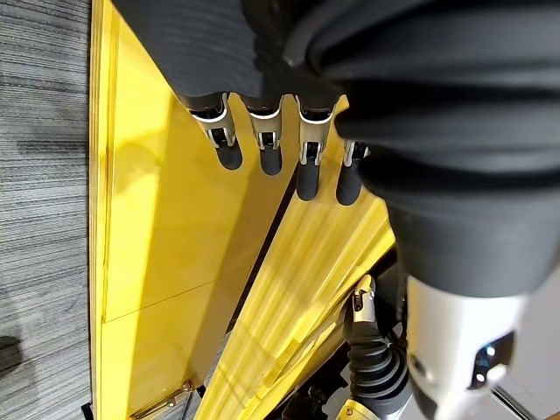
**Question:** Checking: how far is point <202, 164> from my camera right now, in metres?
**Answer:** 0.513 metres

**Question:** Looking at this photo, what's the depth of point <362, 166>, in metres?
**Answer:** 0.074 metres

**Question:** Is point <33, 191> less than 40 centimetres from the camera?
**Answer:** no

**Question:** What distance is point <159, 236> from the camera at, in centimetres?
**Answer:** 54.6 centimetres

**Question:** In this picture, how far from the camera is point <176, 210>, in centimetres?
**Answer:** 53.6 centimetres

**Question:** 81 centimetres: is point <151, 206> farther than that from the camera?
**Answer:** no

